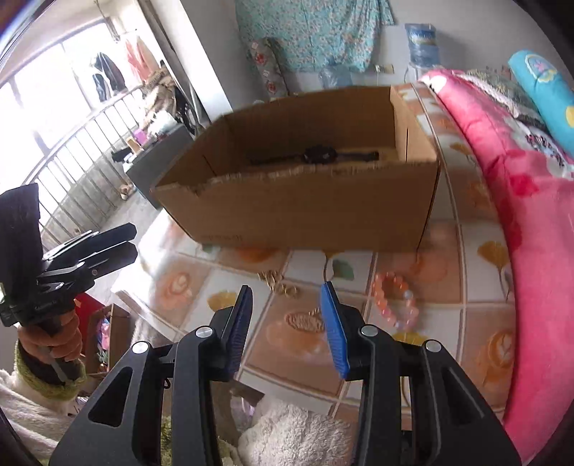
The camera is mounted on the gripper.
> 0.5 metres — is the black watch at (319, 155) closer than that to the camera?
Yes
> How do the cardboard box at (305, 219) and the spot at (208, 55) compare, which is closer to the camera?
The cardboard box at (305, 219) is closer to the camera.
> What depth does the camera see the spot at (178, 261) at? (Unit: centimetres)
It's about 30.5 centimetres away.
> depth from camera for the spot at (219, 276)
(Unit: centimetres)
Close to 26.5 centimetres.
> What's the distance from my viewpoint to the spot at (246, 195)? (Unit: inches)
Somewhere near 7.6 inches.
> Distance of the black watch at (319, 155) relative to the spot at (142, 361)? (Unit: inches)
Best guess: 13.5 inches.
